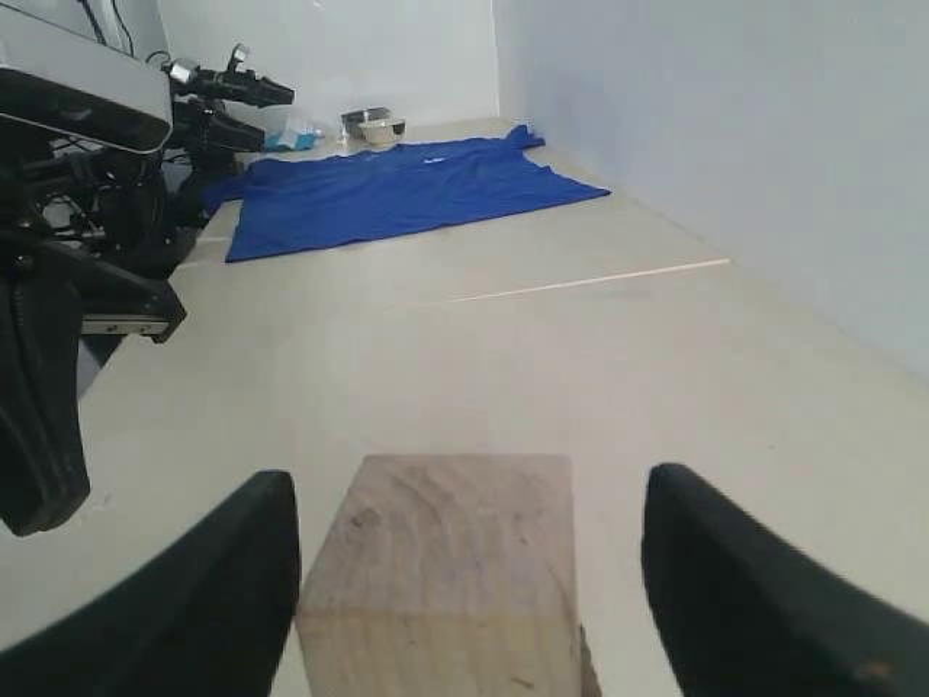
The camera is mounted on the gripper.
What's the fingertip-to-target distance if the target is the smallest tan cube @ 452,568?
17 millimeters
